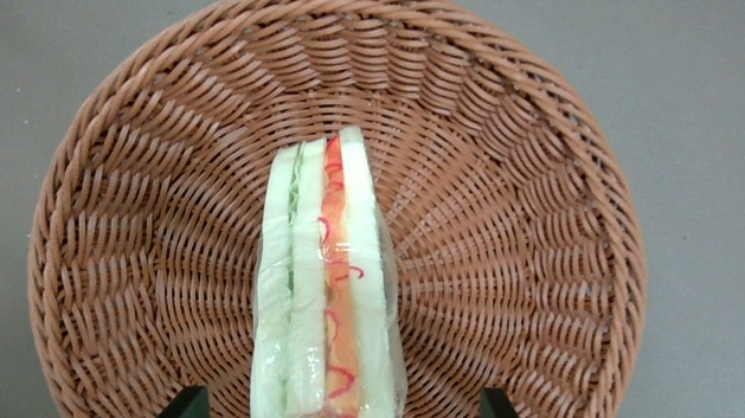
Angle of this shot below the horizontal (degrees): 87
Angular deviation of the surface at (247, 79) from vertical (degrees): 31
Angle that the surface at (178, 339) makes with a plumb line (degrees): 86
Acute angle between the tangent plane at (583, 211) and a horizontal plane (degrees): 65
